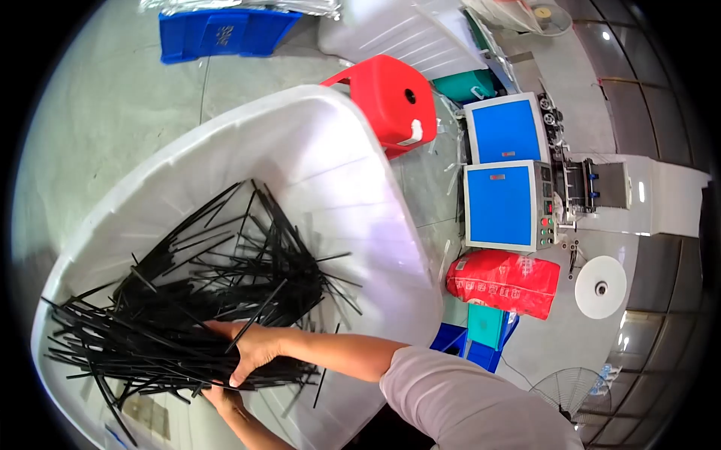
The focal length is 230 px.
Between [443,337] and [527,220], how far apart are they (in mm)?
699

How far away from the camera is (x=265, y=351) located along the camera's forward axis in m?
0.273

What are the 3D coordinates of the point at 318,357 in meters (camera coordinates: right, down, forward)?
(-0.065, 0.163, 0.284)

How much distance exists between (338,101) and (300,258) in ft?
1.635

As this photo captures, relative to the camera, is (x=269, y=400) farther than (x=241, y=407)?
Yes

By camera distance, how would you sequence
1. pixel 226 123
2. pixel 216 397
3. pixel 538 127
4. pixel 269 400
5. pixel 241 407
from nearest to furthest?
pixel 226 123
pixel 216 397
pixel 241 407
pixel 269 400
pixel 538 127

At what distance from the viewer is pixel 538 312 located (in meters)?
0.929

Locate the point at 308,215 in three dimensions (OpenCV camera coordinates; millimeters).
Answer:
(-142, -61, 560)

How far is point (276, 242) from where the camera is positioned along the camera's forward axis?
0.639 meters

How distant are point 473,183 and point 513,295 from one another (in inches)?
24.96

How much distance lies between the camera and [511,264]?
105.2cm

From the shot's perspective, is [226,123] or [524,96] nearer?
[226,123]

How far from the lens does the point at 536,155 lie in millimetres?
924

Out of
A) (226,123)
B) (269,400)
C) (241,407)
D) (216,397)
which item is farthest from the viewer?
(269,400)

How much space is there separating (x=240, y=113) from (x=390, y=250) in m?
0.343

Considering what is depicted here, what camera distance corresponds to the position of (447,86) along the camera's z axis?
112.2 centimetres

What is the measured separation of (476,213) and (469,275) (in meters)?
0.351

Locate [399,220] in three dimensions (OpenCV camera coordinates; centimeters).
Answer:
(5.5, -3.2, 37.7)

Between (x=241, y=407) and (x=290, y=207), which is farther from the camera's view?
(x=290, y=207)

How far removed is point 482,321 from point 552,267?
2.361 ft

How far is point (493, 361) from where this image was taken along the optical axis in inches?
59.81

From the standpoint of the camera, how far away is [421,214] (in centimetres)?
112.5

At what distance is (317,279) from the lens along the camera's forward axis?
692 mm
